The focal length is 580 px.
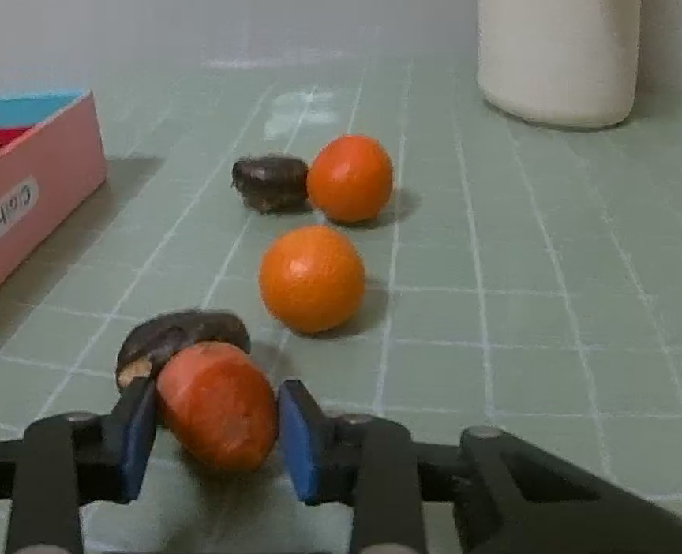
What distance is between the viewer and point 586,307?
222 millimetres

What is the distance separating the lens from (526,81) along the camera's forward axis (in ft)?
1.239

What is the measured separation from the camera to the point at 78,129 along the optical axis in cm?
29.6

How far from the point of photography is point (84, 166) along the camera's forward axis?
30.7cm

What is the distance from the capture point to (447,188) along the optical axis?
313 mm

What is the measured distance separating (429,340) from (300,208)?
11.7cm

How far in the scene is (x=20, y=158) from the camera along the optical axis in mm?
244

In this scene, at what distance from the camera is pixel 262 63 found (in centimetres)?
52.1

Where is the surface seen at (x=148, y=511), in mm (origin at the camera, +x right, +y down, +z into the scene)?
(-50, 65, 146)

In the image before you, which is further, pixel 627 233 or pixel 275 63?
pixel 275 63

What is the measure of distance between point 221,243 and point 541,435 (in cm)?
16.8

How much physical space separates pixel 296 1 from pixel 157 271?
0.342m

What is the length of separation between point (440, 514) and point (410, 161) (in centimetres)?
24.2

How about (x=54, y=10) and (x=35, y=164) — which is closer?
(x=35, y=164)

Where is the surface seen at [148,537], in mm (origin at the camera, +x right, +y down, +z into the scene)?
(-48, 70, 139)

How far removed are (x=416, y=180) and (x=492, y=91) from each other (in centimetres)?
13.9

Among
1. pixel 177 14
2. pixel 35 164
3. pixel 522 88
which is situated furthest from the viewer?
pixel 177 14

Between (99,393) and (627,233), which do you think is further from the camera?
(627,233)

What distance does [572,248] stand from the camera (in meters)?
0.258

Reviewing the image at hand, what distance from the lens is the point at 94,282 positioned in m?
0.244

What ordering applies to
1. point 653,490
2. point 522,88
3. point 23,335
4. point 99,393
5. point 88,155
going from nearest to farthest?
1. point 653,490
2. point 99,393
3. point 23,335
4. point 88,155
5. point 522,88

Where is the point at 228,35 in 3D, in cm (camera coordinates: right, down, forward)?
(-9.9, -22.6, 51.0)

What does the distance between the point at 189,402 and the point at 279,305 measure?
0.079 meters
